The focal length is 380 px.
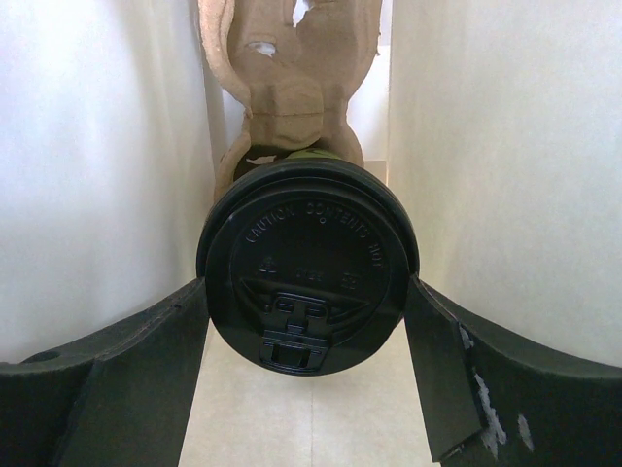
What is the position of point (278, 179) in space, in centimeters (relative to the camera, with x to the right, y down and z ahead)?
(-1.2, -2.0, 13.5)

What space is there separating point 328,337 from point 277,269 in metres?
0.035

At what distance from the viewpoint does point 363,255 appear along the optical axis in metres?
0.138

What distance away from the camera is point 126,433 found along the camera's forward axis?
3.14 inches

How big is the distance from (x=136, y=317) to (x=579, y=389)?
0.322ft

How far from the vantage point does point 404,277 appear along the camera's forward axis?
14.1cm

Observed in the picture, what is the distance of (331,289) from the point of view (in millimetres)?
144

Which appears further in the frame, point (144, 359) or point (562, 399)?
point (144, 359)

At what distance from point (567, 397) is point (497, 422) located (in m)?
0.024

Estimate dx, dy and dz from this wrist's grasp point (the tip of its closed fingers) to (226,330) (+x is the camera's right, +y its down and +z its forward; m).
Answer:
(-0.032, 0.017, 0.001)

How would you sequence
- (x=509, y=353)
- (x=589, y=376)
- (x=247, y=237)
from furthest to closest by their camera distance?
(x=247, y=237)
(x=509, y=353)
(x=589, y=376)

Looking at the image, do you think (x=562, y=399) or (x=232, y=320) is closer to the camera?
(x=562, y=399)

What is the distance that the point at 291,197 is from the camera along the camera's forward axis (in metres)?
0.130

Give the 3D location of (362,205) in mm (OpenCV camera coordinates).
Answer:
(17, -11, 131)

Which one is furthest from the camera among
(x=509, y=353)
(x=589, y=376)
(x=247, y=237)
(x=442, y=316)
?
(x=247, y=237)

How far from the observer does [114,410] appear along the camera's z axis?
7.5 cm

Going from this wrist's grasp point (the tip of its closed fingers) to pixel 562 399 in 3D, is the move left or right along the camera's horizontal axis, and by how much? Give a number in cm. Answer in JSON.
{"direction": "right", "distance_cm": 3.8}

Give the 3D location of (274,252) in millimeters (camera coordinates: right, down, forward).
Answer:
(-13, 5, 139)

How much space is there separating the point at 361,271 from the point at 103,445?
0.094 metres

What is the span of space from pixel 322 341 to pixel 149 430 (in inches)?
2.93

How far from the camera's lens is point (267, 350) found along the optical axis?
150mm

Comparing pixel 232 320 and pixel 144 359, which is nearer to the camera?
pixel 144 359

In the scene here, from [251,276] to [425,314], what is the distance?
0.063 meters

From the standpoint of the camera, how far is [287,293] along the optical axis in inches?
5.69

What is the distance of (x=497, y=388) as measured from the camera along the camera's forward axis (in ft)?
0.243

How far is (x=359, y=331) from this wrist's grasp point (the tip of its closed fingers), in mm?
27
